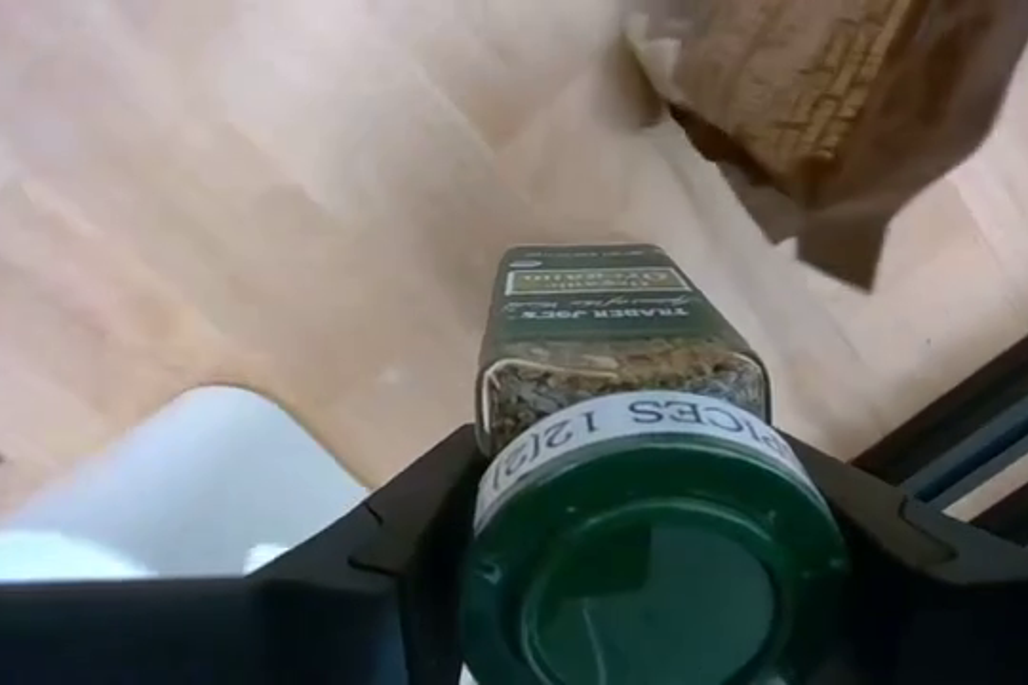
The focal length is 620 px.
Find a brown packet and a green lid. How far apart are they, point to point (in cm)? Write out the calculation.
Brown packet: at (834, 96), depth ~ 7.0 cm
Green lid: at (655, 569), depth ~ 6.8 cm
Offset across the image ~ 5.7 cm
Depth offset = 7.0 - 6.8 = 0.2 cm
Total distance = sqrt(offset across the image**2 + depth offset**2) = sqrt(5.7**2 + 0.2**2) = 5.7 cm
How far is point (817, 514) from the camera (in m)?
0.07
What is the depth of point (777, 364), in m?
0.20
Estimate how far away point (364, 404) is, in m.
0.19
